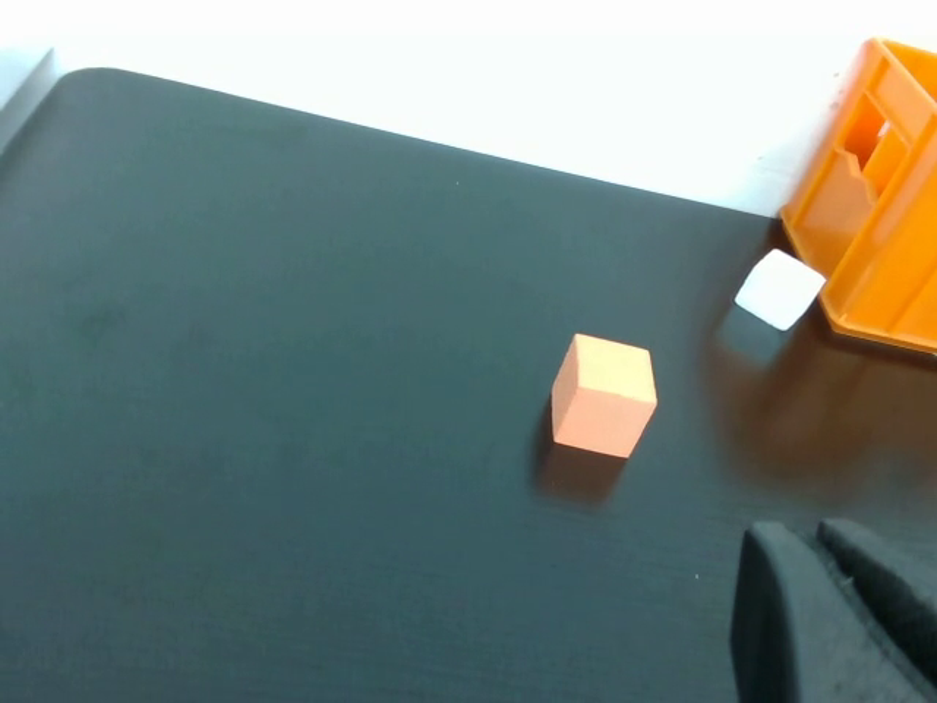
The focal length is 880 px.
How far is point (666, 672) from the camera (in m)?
0.334
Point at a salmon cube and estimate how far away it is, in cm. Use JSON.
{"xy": [603, 396], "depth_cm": 39.7}
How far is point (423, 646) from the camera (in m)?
0.317
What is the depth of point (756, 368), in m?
0.507
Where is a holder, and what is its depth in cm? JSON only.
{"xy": [879, 220], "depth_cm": 52.3}
